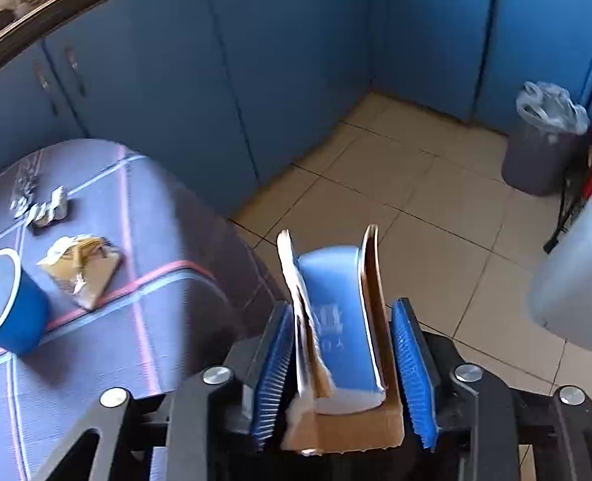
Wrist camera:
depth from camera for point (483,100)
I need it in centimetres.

Point (483,100) lies at roughly 109.7 centimetres from the camera.

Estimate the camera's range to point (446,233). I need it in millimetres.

Looking through the camera, point (446,233) is about 959 millimetres away.

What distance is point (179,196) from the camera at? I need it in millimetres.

Point (179,196) lies at roughly 323 millimetres from the camera.

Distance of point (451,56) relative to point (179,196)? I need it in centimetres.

The actual distance between point (179,196) and point (451,56) is close to 115.4 centimetres.

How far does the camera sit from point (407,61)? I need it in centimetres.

Point (407,61) appears at a camera distance of 118.8 centimetres.

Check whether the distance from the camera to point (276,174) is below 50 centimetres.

No.

